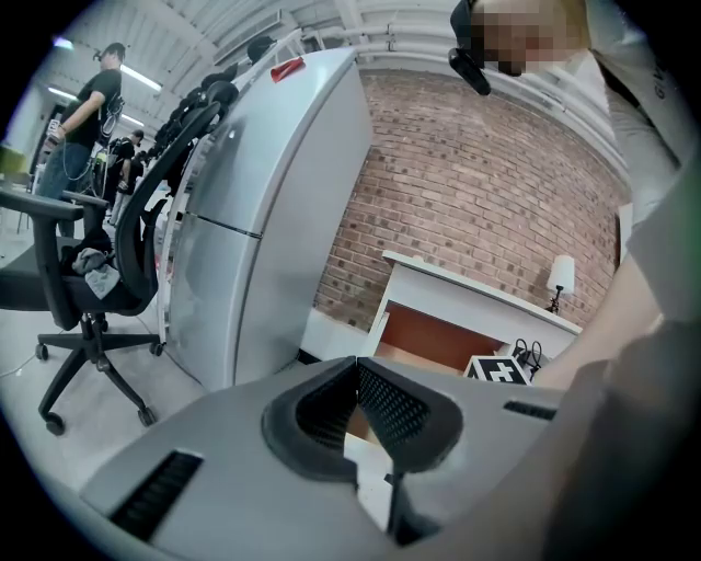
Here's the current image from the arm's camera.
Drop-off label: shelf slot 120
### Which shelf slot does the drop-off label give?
The label gives shelf slot 120.

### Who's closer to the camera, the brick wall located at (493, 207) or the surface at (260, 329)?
the surface at (260, 329)

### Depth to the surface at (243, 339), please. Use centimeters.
47.9 cm

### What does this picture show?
A wide-angle view past a gripper shows an open drawer in a white piece of furniture, a brick wall, a tall fridge, an office chair and some people.

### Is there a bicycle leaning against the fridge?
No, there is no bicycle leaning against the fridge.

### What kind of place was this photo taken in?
It was taken indoors, in a room with a brick wall and a white ceiling with exposed pipes.

